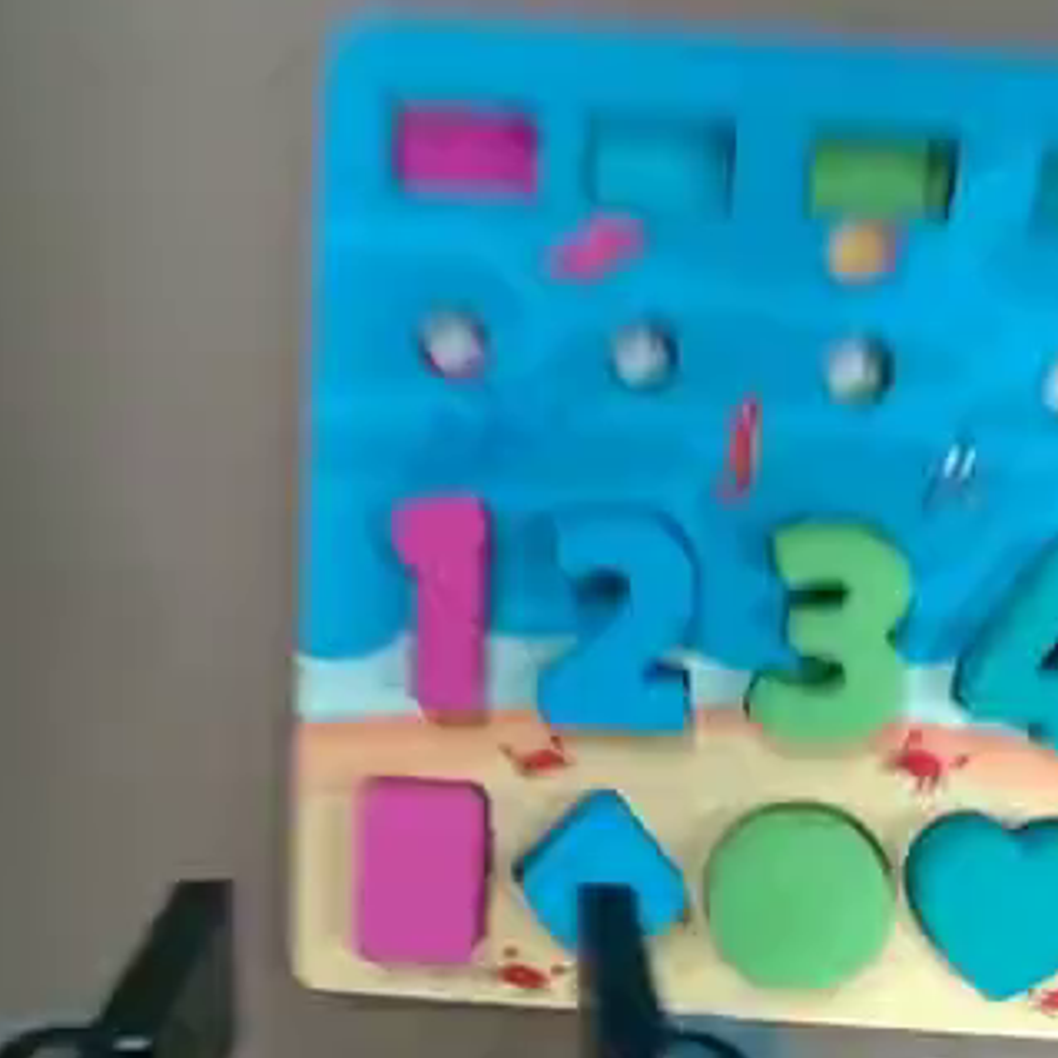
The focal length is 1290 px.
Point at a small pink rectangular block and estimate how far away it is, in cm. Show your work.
Pixel: (422, 840)
Opposite edges: (422, 781), (422, 963)
Span in the image = 963 - 781 = 182 px
Real span ~ 3.5 cm
Distance = focal length * real span / span in the image = 1290 * 3.5 / 182 = 24.8 cm
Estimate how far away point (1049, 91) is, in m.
0.212
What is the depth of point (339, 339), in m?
0.225
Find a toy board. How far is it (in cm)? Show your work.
Pixel: (917, 519)
Opposite edges: (898, 1022), (959, 56)
Span in the image = sqrt((959 - 898)**2 + (1022 - 56)**2) = 968 px
Real span ~ 17.7 cm
Distance = focal length * real span / span in the image = 1290 * 17.7 / 968 = 23.6 cm
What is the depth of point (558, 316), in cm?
22.3
